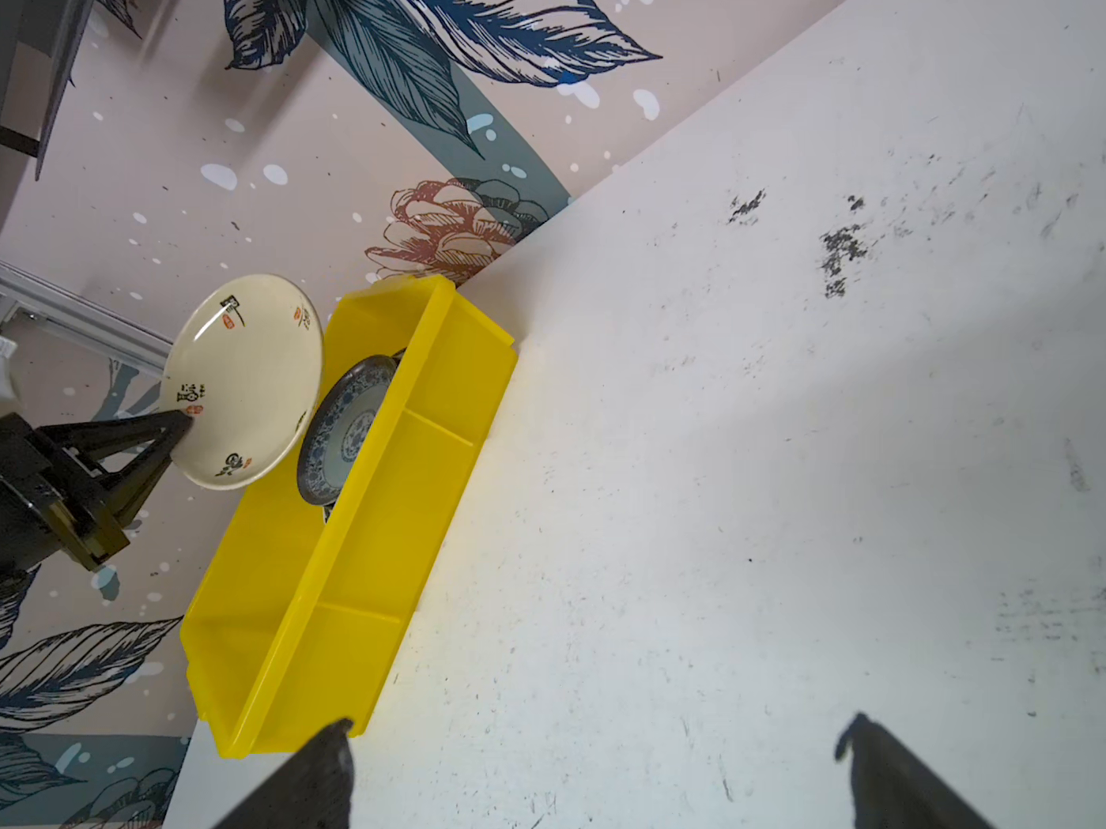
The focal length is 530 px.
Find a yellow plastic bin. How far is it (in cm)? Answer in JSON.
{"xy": [301, 609], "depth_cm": 37.9}
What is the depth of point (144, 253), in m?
0.650
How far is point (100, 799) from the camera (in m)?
0.634
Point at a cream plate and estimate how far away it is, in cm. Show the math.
Position in the image: (243, 359)
Opposite edges: (223, 489), (259, 274)
Size in the image = sqrt((259 - 223)^2 + (489 - 274)^2) = 218 px
Actual size: about 16.4 cm
Distance = focal length * actual size / size in the image = 530 * 16.4 / 218 = 39.9 cm
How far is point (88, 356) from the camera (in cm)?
72.7
